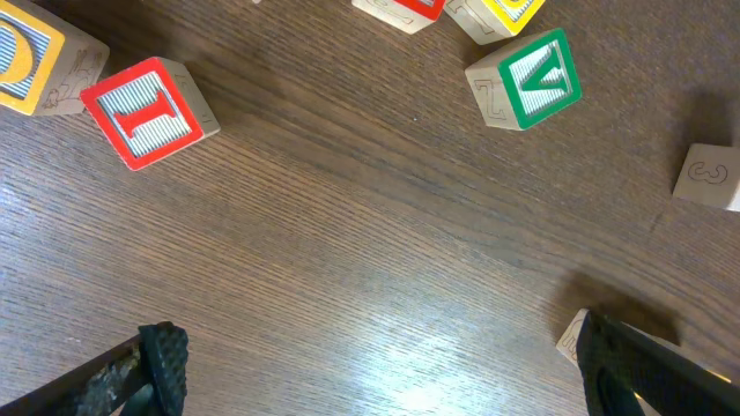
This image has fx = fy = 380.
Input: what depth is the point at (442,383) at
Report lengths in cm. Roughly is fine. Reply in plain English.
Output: Around 22 centimeters.
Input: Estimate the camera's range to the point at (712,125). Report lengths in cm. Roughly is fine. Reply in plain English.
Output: The camera is 20 centimeters from the point at (712,125).
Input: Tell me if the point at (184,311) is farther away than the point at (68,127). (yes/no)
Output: yes
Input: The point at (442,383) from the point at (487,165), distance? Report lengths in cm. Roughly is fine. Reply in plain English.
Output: Close to 13 centimeters.
